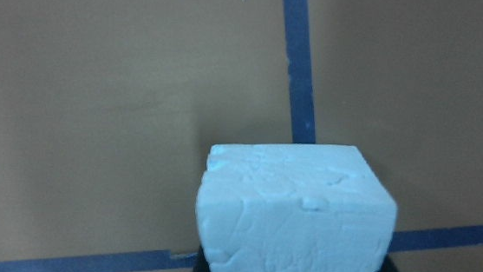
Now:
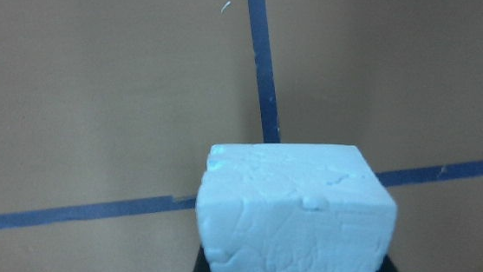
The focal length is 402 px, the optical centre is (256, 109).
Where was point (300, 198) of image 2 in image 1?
moved
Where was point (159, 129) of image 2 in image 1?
[151, 162]
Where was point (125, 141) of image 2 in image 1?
[105, 177]
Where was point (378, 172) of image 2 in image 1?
[450, 225]
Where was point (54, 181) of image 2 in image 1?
[10, 226]
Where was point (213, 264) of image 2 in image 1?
moved
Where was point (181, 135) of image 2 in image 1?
[183, 170]
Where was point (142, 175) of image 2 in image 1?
[129, 222]
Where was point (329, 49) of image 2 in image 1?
[394, 58]
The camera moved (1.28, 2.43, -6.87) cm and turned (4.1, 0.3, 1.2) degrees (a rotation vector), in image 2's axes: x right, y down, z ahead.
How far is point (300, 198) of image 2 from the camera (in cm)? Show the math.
Same point in image 1: it moved, so can't triangulate
Depth ≈ 12.5 cm
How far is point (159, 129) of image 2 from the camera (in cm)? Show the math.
Same point in image 1: (151, 162)
Lens distortion: small
With the camera's turn undone = (151, 162) rotated by (-4.1, -0.3, -1.2) degrees = (149, 194)
Shift in y = 194 - 129 = 65 px
Pixels from centre = 194 - 109 = 85 px
Depth = (focal length * move down - pixels from centre * move ahead) / shift = (402 * 2.43 - 85 * (-6.87)) / 65 = (976.86 - (-583.95)) / 65 = 1560.81 / 65 = 24.0 cm
